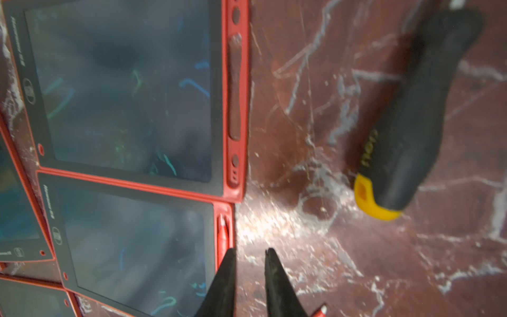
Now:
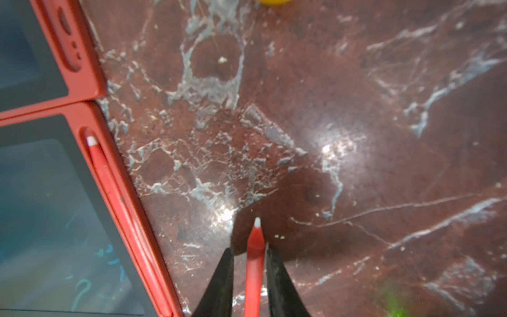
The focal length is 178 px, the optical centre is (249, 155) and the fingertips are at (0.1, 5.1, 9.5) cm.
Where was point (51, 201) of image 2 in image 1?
[176, 244]
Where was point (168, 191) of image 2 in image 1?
[258, 264]
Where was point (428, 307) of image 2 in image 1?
out of view
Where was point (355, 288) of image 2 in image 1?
out of view
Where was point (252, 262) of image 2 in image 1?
out of view
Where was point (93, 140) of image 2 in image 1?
[224, 223]
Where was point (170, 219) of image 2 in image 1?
[252, 281]
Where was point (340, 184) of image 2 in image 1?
[382, 303]
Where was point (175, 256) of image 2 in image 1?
[245, 305]
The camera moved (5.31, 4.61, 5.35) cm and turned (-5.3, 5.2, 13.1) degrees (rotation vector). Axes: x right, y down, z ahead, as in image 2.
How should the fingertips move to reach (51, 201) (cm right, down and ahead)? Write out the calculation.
In image 1: (176, 244)
Lens distortion: small
Without the rotation = (176, 244) rotated by (5.3, -5.2, -13.1) degrees = (181, 243)
Parallax in x = 181 - 51 = 130 px
Pixels from centre = 181 - 249 = -68 px
Depth = (focal length * move right - pixels from centre * move ahead) / parallax = (178 * 5.31 - (-68) * 5.35) / 130 = (945.18 - (-363.8)) / 130 = 1308.98 / 130 = 10.1 cm
Right of the camera: about -11.3 cm
Down from the camera: about 2.4 cm
Offset = (right, down, depth) - fingertips = (-11.3, 2.4, 10.1) - (0.1, 5.1, 9.5) = (-11.4, -2.7, 0.6) cm
Between the fingers? no
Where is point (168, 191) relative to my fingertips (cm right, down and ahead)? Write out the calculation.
In image 1: (258, 264)
Lens distortion: small
Without the rotation = (258, 264) rotated by (5.3, -5.2, -13.1) degrees = (263, 239)
Parallax in x = 263 - 168 = 95 px
Pixels from centre = 263 - 249 = 14 px
Depth = (focal length * move right - pixels from centre * move ahead) / parallax = (178 * 5.31 - 14 * 5.35) / 95 = (945.18 - 74.9) / 95 = 870.28 / 95 = 9.2 cm
Right of the camera: about -4.2 cm
Down from the camera: about 1.7 cm
Offset = (right, down, depth) - fingertips = (-4.2, 1.7, 9.2) - (0.1, 5.1, 9.5) = (-4.3, -3.4, -0.3) cm
Between the fingers? no
